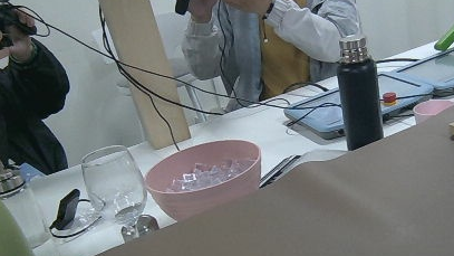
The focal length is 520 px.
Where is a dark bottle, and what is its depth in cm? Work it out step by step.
Location: (358, 81)
Edges: (340, 94), (378, 89)
Size in the image = √((378 − 340)² + (94 − 89)²) = 38 px
Physical size ≈ 6.6 cm
Distance from the camera = focal length × physical size / size in the image = 520 × 6.6 / 38 = 90.3 cm
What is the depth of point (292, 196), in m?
0.69
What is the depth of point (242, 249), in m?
0.60
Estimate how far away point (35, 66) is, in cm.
126.9
